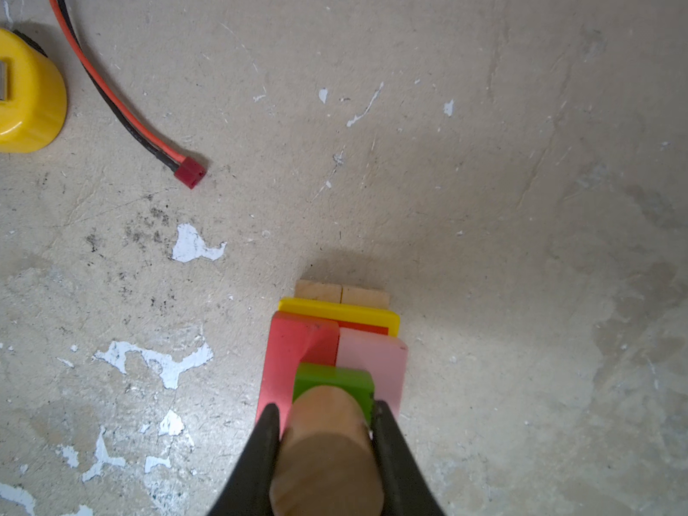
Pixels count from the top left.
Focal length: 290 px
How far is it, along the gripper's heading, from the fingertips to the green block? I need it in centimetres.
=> approx. 1.5 cm
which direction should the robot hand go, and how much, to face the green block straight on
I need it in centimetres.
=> right by 0.6 cm, up by 0.1 cm
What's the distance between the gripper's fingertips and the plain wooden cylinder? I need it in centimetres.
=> approx. 2.6 cm
